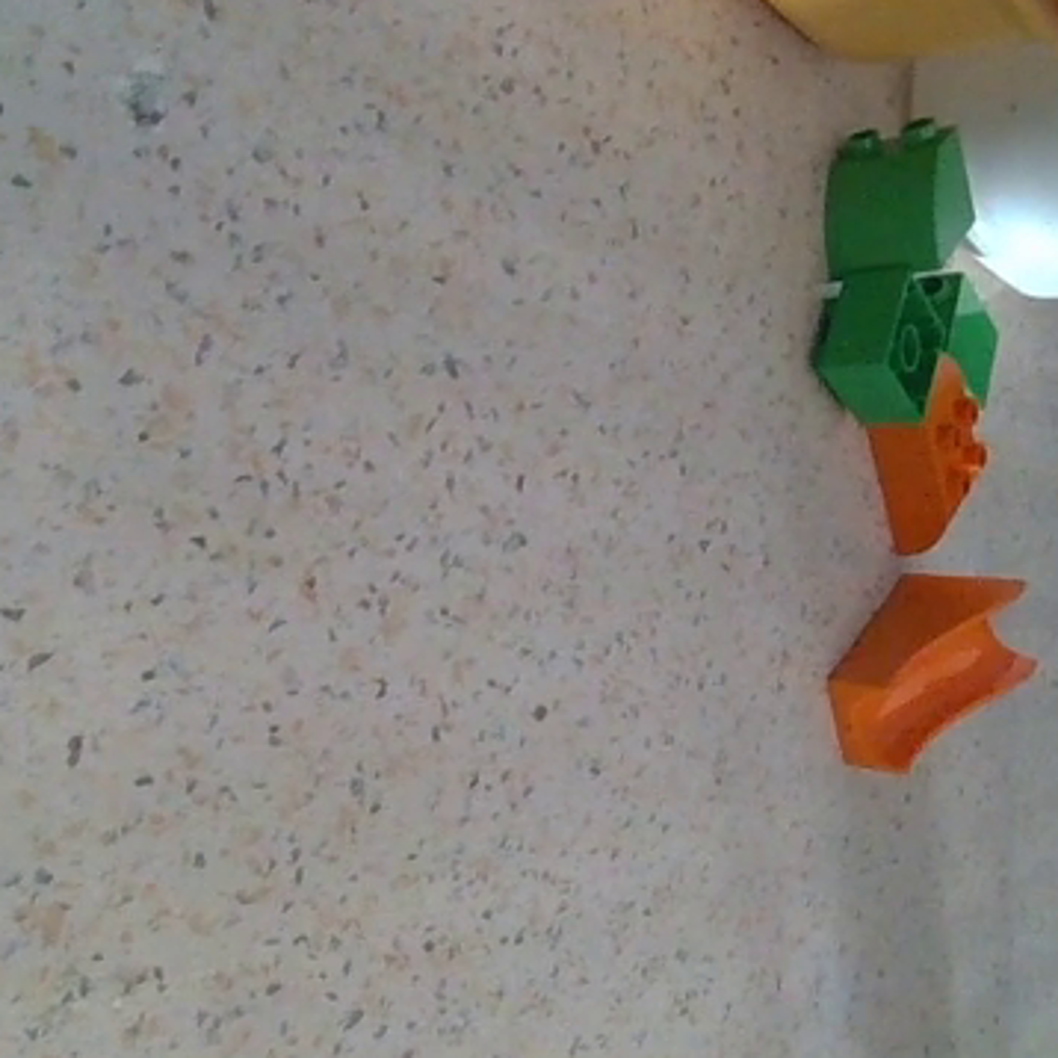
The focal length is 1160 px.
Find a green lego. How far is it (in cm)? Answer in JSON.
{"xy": [896, 205], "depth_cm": 31.0}
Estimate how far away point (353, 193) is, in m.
0.20
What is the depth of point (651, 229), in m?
0.26
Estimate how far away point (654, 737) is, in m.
0.27
